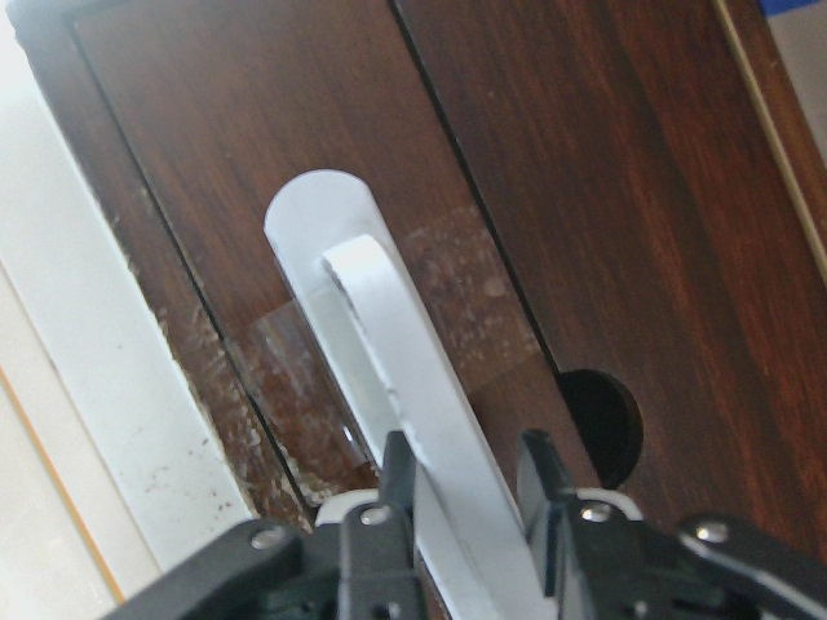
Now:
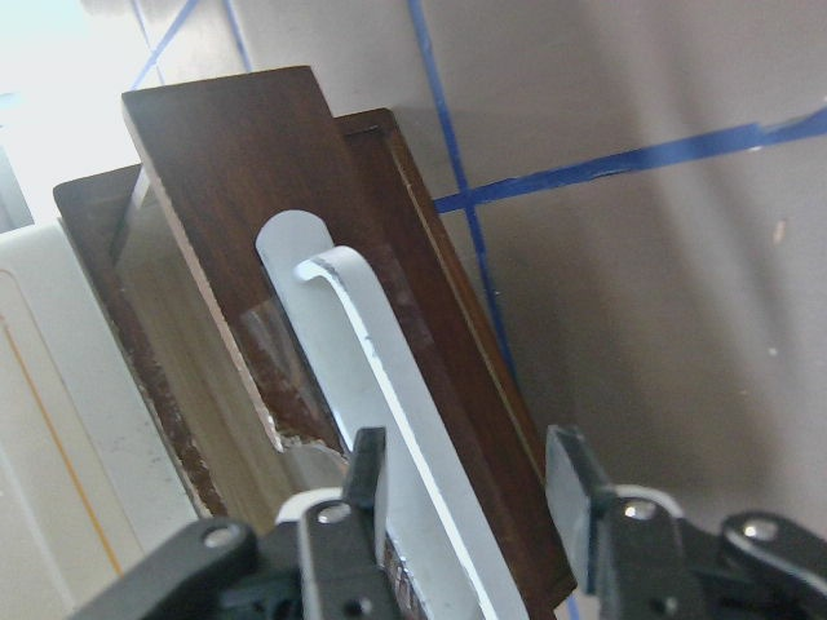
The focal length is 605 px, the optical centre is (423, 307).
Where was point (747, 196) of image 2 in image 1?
out of view
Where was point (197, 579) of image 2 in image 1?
on the gripper
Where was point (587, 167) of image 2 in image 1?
out of view
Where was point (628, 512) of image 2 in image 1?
on the gripper
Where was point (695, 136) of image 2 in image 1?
out of view
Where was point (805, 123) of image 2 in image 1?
out of view
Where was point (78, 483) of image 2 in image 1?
[92, 545]
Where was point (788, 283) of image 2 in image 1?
out of view
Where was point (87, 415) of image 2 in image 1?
[100, 428]
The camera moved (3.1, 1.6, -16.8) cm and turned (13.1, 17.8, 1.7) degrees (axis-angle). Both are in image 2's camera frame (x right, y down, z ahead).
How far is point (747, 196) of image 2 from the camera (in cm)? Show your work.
Same point in image 1: out of view, so can't triangulate
Depth ~ 24.4 cm
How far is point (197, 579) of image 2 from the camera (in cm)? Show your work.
Same point in image 1: it moves with the camera, so can't triangulate
Depth ~ 9.1 cm
